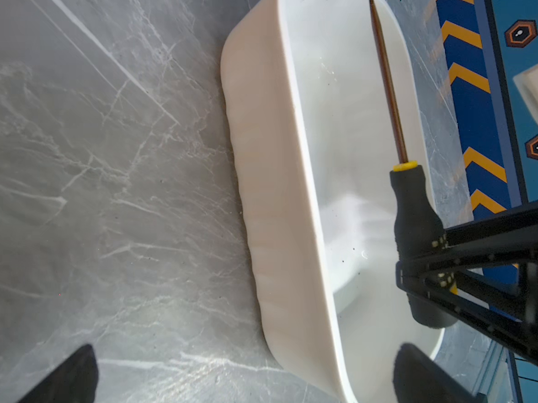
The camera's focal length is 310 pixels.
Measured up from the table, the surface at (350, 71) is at 0.9 inches.
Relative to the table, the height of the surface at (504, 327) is 4.5 inches.
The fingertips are 2.9 inches off the table.
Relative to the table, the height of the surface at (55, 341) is 0.0 inches.
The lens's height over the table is 5.9 inches.
